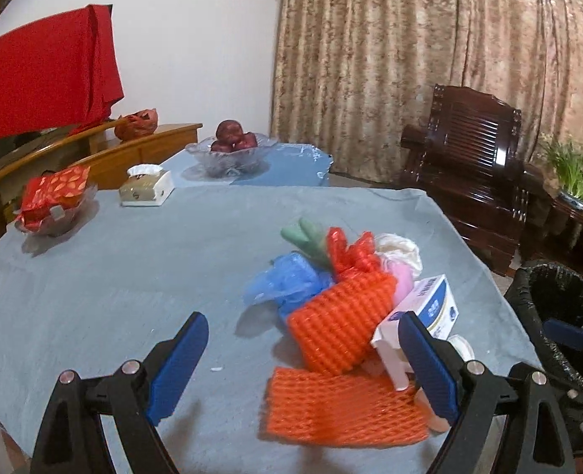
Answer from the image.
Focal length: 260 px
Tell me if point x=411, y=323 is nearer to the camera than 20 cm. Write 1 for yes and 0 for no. 1
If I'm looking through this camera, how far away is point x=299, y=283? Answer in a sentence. The camera's distance to point x=299, y=283 comes out to 25.2 cm.
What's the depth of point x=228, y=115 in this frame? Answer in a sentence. Point x=228, y=115 is at a depth of 201.7 cm.
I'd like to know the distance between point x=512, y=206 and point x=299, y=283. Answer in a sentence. In the real scene, point x=512, y=206 and point x=299, y=283 are separated by 137.6 cm, point to point.
